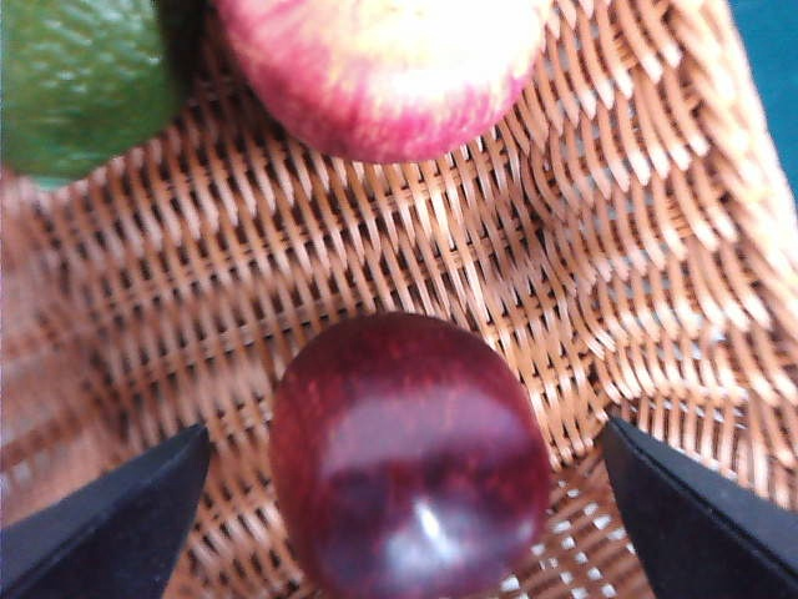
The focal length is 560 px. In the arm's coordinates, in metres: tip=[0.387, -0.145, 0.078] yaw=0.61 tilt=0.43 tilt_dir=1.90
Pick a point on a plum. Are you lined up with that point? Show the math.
Plum: at (412, 456)
Spot straight below the gripper: (412, 436)
Gap right in the image ≈ -0.003 m
Gap up in the image ≈ 0.000 m
Image right, in the arm's axes = (cos(yaw), sin(yaw)) = (cos(0.61), sin(0.61)) = (0.820, 0.573)
Image up, in the arm's axes = (-sin(yaw), cos(yaw)) = (-0.573, 0.820)
Move = gap right * image right + gap up * image up = -0.003 * (0.820, 0.573) + 0.000 * (-0.573, 0.820) = (-0.002, -0.002) m
New position = tip + move = (0.387, -0.145) + (-0.002, -0.002) = (0.385, -0.147) m
Length of the move = sqrt((-0.002)^2 + (-0.002)^2) = 0.003 m
Lined up (within 0.02 m)? 0.003 < 0.02, so yes
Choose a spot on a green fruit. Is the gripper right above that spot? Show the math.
Green fruit: at (82, 74)
Spot straight below the gripper: (412, 436)
Gap right in the image ≈ -0.066 m
Gap up in the image ≈ 0.074 m
Image right, in the arm's axes = (cos(yaw), sin(yaw)) = (cos(0.61), sin(0.61)) = (0.820, 0.573)
Image up, in the arm's axes = (-sin(yaw), cos(yaw)) = (-0.573, 0.820)
Move = gap right * image right + gap up * image up = -0.066 * (0.820, 0.573) + 0.074 * (-0.573, 0.820) = (-0.097, 0.023) m
New position = tip + move = (0.387, -0.145) + (-0.097, 0.023) = (0.290, -0.122) m
Length of the move = sqrt((-0.097)^2 + 0.023^2) = 0.100 m
Lined up (within 0.02 m)? 0.100 >= 0.02, so no
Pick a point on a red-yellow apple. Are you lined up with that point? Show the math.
Red-yellow apple: at (385, 69)
Spot straight below the gripper: (412, 436)
Gap right in the image ≈ -0.007 m
Gap up in the image ≈ 0.070 m
Image right, in the arm's axes = (cos(yaw), sin(yaw)) = (cos(0.61), sin(0.61)) = (0.820, 0.573)
Image up, in the arm's axes = (-sin(yaw), cos(yaw)) = (-0.573, 0.820)
Move = gap right * image right + gap up * image up = -0.007 * (0.820, 0.573) + 0.070 * (-0.573, 0.820) = (-0.046, 0.053) m
New position = tip + move = (0.387, -0.145) + (-0.046, 0.053) = (0.341, -0.092) m
Length of the move = sqrt((-0.046)^2 + 0.053^2) = 0.070 m
Lined up (within 0.02 m)? 0.070 >= 0.02, so no
